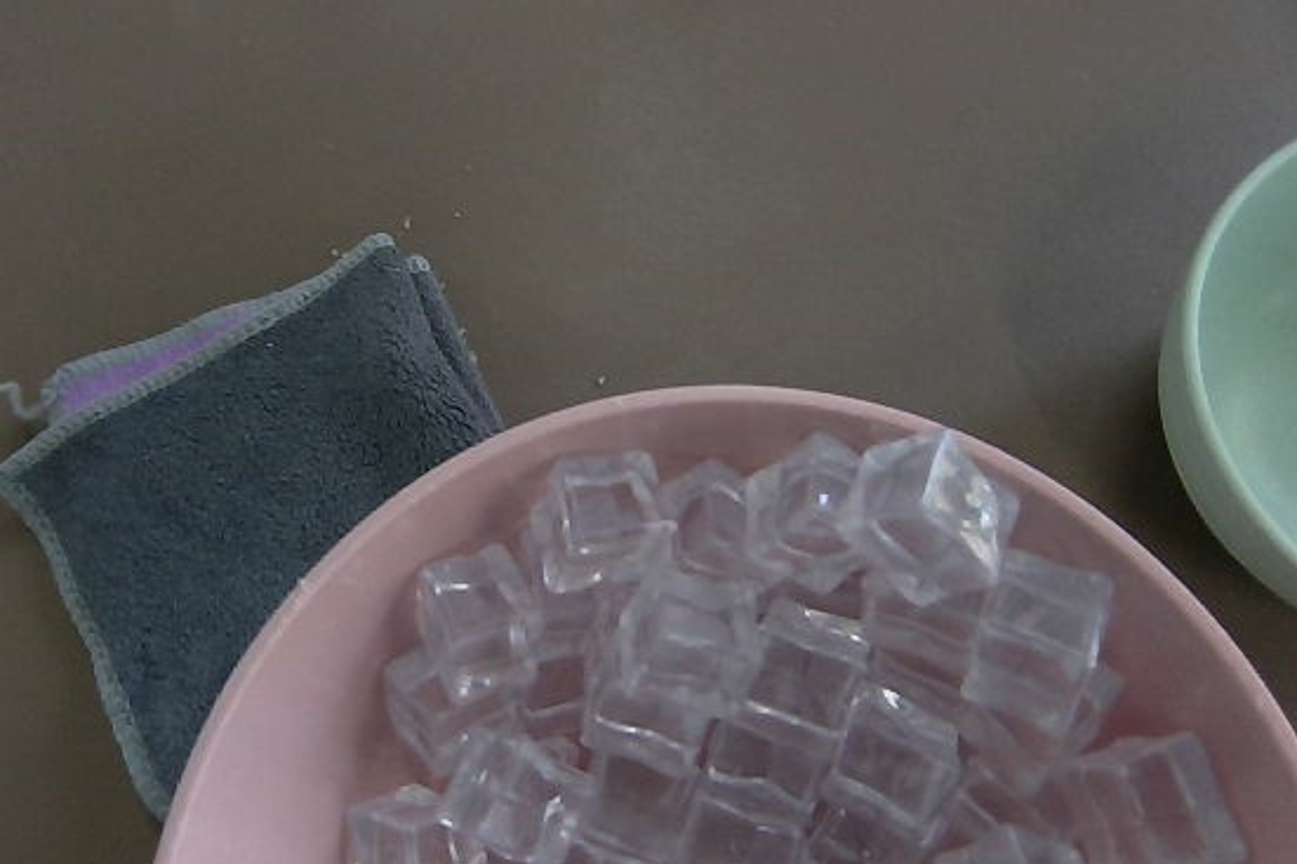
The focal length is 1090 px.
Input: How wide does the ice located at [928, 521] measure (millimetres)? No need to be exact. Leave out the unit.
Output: 34
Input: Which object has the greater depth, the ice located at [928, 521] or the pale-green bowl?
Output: pale-green bowl
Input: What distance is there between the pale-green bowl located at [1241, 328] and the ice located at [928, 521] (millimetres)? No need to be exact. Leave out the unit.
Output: 135
